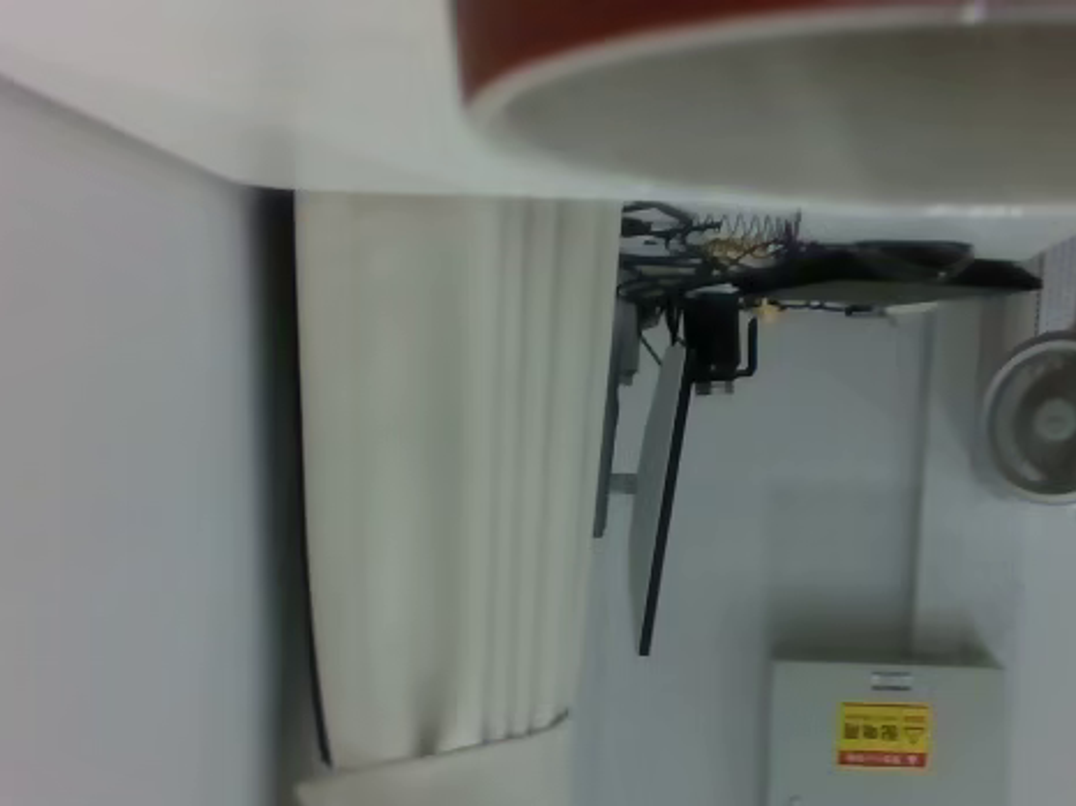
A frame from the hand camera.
[request] With the yellow label seen at [883, 733] as the reference, is the fan seen at [1060, 421] to its left or right in the image?
[reply] right
[request] Compared with the fan seen at [1060, 421], is the yellow label seen at [883, 733] down or up in the picture?
[reply] down
[request] To be at the fan seen at [1060, 421], must the yellow label seen at [883, 733] go farther from the camera or closer to it?
[reply] closer
[request] Does the yellow label seen at [883, 733] measure more than 46 cm in width? Yes or no?
[reply] no
